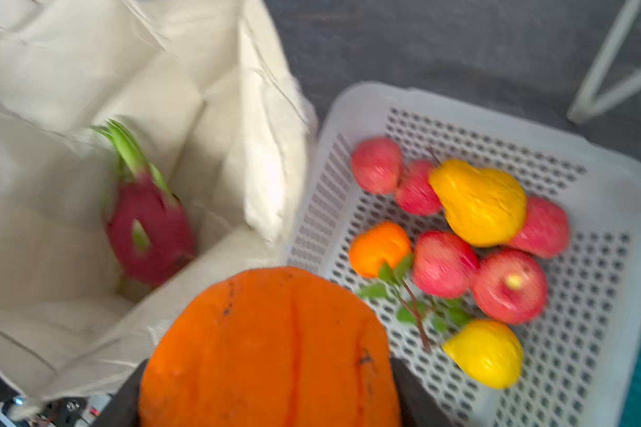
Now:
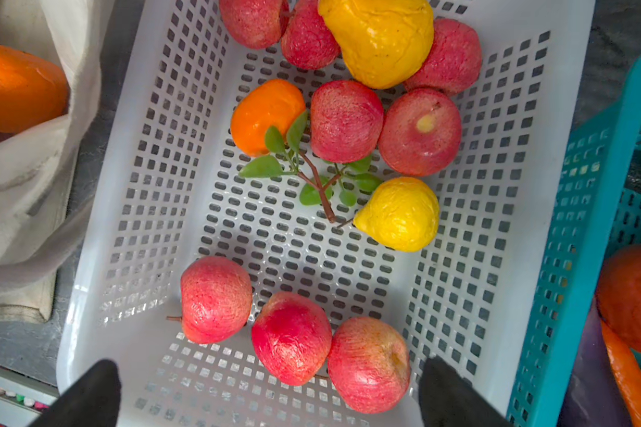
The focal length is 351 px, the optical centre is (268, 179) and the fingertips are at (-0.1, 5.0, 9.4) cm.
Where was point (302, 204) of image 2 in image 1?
[397, 320]
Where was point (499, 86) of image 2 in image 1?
[583, 264]
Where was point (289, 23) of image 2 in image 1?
[403, 182]
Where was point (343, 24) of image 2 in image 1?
[450, 196]
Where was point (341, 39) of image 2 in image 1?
[447, 205]
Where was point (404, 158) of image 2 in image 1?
[493, 305]
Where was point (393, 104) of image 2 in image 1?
[486, 260]
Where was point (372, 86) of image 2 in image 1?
[469, 243]
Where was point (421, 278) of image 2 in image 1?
[502, 414]
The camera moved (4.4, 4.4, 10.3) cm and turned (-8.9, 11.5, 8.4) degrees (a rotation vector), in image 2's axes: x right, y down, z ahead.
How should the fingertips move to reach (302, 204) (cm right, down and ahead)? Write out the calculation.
Match in image 1: (397, 320)
Lens distortion: small, but non-square pixels can throw off triangulation
Estimated depth ≈ 30.9 cm
Right of the camera = (x - centre x) * depth / focal length = (302 - 268) * 30.9 / 351 = 3.0 cm
Down from the camera = (y - centre y) * depth / focal length = (204 - 179) * 30.9 / 351 = 2.2 cm
Offset = (right, down, depth) - fingertips = (3.0, 2.2, 30.9) - (-0.1, 5.0, 9.4) = (3.1, -2.8, 21.5) cm
Would the fingertips close on that exact spot? no
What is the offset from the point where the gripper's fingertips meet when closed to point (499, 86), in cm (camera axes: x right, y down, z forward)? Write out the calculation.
Match in image 1: (583, 264)
Lens distortion: small, but non-square pixels can throw off triangulation
Estimated depth ≈ 25.2 cm
Right of the camera ≈ 16.5 cm
Down from the camera ≈ -6.2 cm
Offset = (right, down, depth) - fingertips = (16.5, -6.2, 25.2) - (-0.1, 5.0, 9.4) = (16.6, -11.2, 15.8) cm
Would the fingertips close on that exact spot? no
